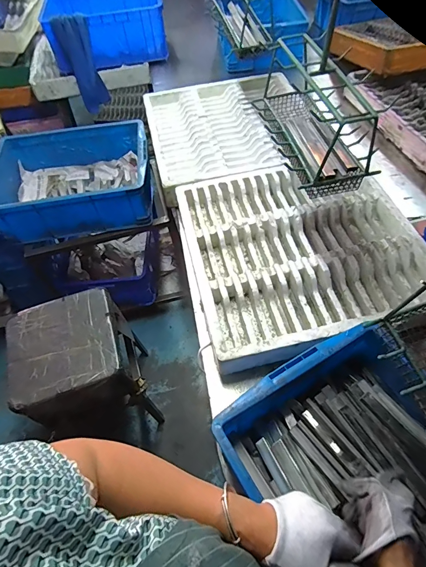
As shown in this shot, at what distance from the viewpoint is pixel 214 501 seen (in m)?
0.363

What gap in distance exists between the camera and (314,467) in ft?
1.806

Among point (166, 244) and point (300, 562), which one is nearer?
point (300, 562)

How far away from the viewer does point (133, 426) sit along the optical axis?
1262 millimetres

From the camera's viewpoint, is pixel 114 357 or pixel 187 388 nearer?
pixel 114 357

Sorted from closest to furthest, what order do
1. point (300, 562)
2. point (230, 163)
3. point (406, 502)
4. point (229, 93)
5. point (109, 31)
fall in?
point (300, 562), point (406, 502), point (230, 163), point (229, 93), point (109, 31)

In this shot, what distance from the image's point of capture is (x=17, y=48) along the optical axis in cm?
153.6

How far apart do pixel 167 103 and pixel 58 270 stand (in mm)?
747

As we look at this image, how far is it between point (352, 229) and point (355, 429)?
1.650ft

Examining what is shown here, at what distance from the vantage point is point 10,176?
44.69 inches

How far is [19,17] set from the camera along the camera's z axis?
1.522 metres

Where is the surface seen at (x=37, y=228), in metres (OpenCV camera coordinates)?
(-0.547, -0.172, 1.063)

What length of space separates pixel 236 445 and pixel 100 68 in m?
1.600

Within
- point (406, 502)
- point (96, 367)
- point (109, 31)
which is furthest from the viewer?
point (109, 31)

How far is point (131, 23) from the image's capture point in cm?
142.2

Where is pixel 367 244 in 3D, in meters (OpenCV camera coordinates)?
(0.367, -0.094, 0.814)

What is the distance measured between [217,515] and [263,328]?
0.425 meters

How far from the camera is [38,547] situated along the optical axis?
18.8 cm

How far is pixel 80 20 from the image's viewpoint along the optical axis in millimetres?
1379

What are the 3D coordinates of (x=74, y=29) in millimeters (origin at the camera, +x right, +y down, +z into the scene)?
(-567, -1039, 1395)

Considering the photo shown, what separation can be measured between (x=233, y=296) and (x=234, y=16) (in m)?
0.902

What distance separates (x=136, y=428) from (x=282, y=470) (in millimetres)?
853

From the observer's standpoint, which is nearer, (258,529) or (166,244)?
(258,529)
